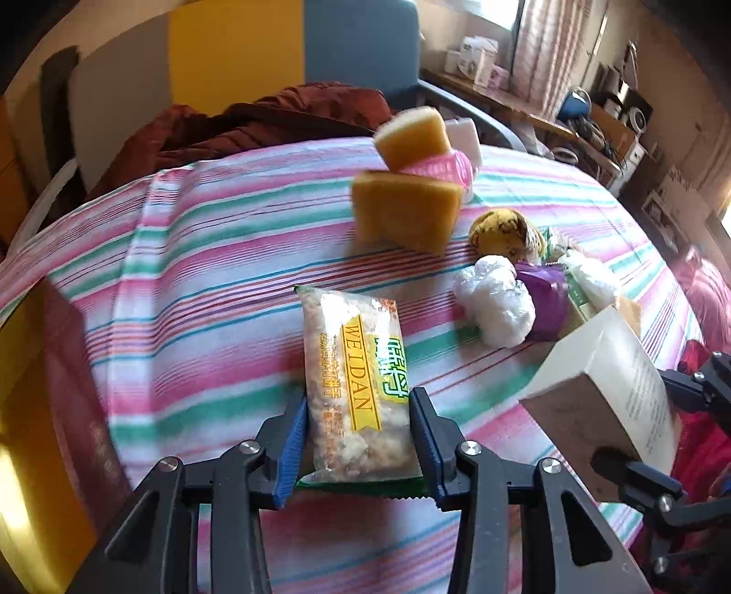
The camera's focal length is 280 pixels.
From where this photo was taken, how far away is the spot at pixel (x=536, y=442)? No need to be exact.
14 cm

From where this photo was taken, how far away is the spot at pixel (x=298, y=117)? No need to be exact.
34 cm

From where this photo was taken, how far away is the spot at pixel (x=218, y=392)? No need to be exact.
14 cm

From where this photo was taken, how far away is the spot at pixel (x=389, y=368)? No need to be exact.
12 cm

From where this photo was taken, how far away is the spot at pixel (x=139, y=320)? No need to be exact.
16 cm

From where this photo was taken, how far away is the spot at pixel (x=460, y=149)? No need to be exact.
22 cm

